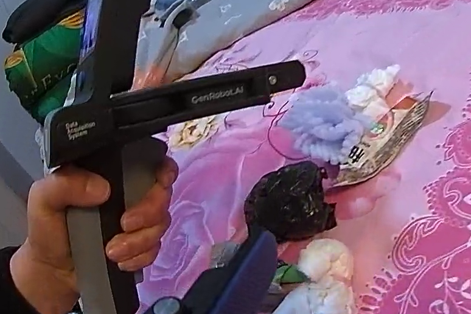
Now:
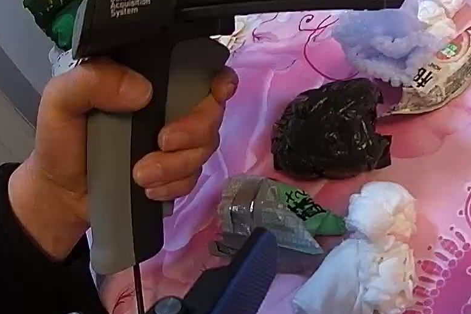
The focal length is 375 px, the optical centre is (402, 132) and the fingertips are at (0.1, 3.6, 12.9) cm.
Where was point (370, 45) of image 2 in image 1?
[311, 134]
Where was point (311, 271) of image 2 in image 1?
[276, 305]
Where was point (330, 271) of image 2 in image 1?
[289, 304]
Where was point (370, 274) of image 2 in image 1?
[317, 304]
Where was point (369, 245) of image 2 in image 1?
[315, 284]
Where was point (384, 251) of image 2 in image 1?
[327, 288]
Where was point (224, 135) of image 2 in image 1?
[209, 212]
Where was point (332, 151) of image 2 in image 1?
[288, 219]
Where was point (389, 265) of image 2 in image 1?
[332, 297]
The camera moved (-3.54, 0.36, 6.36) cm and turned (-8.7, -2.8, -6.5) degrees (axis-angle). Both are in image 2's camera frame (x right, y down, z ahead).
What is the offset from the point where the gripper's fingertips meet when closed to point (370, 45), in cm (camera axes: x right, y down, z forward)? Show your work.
In image 1: (311, 134)
Lens distortion: small
Corrected for the turn = (311, 134) rotated by (8.7, 2.8, 6.5) degrees = (333, 68)
Shift in x = 333 - 370 = -37 px
Pixels from centre = 333 - 402 = -69 px
Depth = (focal length * move right - pixels from centre * move ahead) / shift = (375 * (-3.54) - (-69) * 6.36) / (-37) = (-1327.5 - (-438.84)) / (-37) = -888.66 / (-37) = 24.0 cm
Right of the camera = (x - centre x) * depth / focal length = (370 - 402) * 24.0 / 375 = -2.0 cm
Down from the camera = (y - centre y) * depth / focal length = (45 - 132) * 24.0 / 375 = -5.6 cm
Offset = (right, down, depth) - fingertips = (-2.0, -5.6, 24.0) - (0.1, 3.6, 12.9) = (-2.1, -9.2, 11.1) cm
Between the fingers? no
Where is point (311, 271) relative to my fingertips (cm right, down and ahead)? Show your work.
In image 1: (276, 305)
Lens distortion: too large to triangulate
Depth: about 18.1 cm
Right of the camera: about -4.7 cm
Down from the camera: about 7.2 cm
Offset = (right, down, depth) - fingertips = (-4.7, 7.2, 18.1) - (0.1, 3.6, 12.9) = (-4.8, 3.6, 5.2) cm
Between the fingers? no
